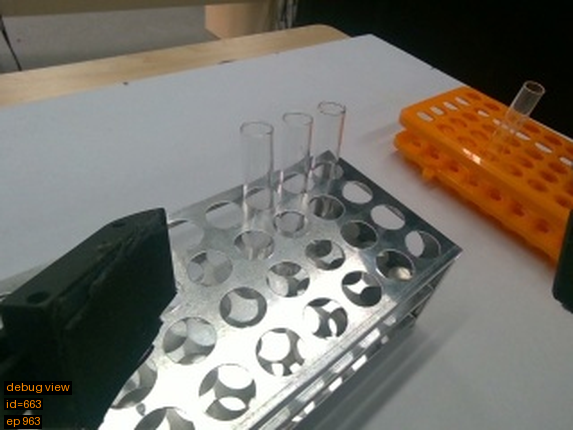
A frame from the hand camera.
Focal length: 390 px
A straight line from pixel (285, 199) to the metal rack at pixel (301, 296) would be 6.0 cm long.
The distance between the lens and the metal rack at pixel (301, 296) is 16.3 cm.
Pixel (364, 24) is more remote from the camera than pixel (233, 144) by 100.8 cm.
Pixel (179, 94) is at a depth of 41.2 cm.
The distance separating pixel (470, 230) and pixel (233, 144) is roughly 22.1 cm.
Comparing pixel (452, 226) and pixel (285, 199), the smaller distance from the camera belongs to pixel (285, 199).
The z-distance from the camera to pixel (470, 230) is 31.3 cm.
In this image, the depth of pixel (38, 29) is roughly 195.9 cm.
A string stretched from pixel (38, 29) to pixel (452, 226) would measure 228.9 cm.
